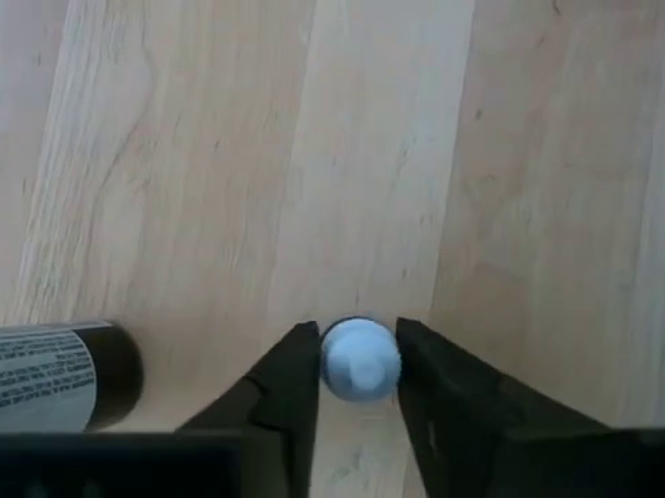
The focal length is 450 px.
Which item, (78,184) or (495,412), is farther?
(78,184)

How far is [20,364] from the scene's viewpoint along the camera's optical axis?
0.098 metres

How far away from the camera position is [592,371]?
0.119 meters

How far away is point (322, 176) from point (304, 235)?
0.019 metres

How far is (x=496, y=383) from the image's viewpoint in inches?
2.82

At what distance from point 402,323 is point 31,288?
135 mm

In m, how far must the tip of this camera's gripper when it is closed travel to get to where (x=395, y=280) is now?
0.028

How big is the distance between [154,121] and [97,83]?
0.029 m

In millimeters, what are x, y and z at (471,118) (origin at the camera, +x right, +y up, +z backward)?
(40, 38, -133)

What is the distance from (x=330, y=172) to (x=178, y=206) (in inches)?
2.07

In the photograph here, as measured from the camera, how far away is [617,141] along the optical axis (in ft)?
0.408

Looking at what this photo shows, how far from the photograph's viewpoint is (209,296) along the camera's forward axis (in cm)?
14.2

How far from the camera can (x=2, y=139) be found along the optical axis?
16.5cm

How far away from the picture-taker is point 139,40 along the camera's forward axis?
0.518 feet

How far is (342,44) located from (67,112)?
4.08 inches

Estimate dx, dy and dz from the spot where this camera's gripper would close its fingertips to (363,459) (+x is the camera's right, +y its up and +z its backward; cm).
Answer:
(0.4, -4.0, -1.8)

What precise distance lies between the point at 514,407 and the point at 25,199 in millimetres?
174

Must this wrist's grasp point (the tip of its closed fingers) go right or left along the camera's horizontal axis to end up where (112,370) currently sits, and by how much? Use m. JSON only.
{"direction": "left", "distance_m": 0.068}

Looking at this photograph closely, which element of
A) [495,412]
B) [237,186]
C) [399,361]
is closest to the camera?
[495,412]

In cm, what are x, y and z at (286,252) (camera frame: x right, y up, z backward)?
(-1.5, -0.1, -13.9)

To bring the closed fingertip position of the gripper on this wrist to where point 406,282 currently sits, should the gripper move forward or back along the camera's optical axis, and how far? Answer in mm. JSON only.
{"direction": "forward", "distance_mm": 21}

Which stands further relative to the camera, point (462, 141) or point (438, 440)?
point (462, 141)

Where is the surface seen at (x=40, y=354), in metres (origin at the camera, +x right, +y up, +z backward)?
(-0.070, -0.026, -0.104)

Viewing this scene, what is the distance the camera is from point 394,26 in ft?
0.463

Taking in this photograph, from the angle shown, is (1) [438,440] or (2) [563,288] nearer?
(1) [438,440]

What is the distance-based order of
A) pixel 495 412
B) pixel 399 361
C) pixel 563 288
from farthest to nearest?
pixel 563 288 → pixel 399 361 → pixel 495 412

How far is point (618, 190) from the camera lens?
0.123m
